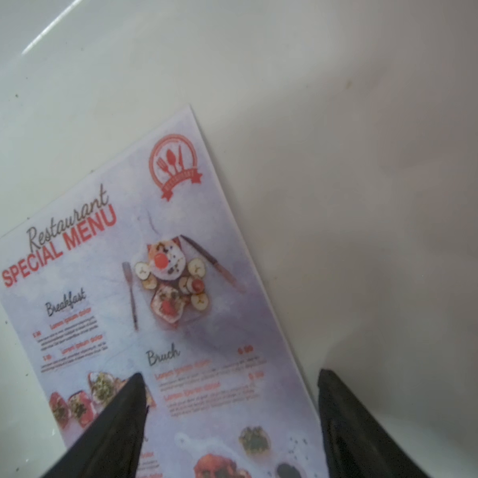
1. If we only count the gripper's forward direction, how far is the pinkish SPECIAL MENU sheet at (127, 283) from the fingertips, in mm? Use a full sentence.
The fingertips would come level with the pinkish SPECIAL MENU sheet after a forward move of 31 mm.
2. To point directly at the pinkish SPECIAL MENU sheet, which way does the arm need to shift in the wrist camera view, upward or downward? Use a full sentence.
The gripper, to aim squarely at the pinkish SPECIAL MENU sheet, must move in the image up.
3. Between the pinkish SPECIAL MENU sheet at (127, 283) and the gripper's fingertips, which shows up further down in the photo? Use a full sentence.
The gripper's fingertips are further down in the photo.
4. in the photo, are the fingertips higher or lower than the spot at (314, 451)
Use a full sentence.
In the photo, the fingertips appear higher than the spot at (314, 451).
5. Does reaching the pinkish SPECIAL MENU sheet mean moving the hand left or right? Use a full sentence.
Compared with the jaws, the pinkish SPECIAL MENU sheet is off to the left.
